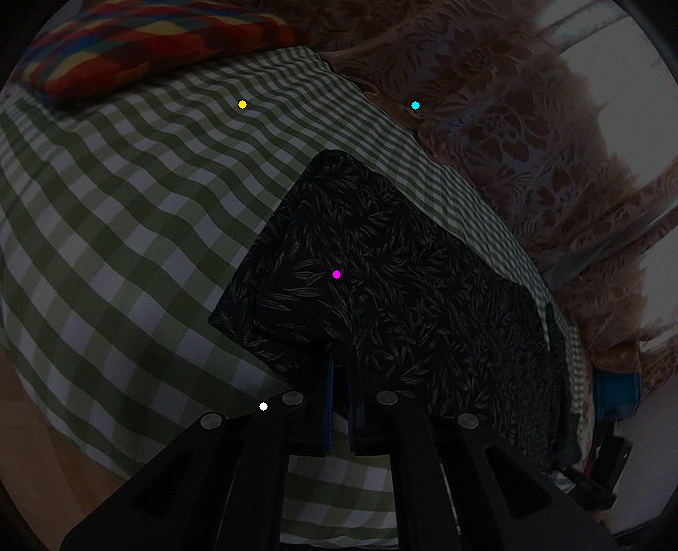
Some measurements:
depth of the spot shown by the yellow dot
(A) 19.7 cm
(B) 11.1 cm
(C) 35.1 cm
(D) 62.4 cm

A

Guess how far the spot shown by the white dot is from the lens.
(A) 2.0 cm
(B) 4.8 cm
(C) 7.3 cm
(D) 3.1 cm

C

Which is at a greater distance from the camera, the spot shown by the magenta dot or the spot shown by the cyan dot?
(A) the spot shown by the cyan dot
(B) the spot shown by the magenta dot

A

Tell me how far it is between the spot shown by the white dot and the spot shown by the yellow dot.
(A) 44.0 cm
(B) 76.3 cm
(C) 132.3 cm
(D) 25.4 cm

D

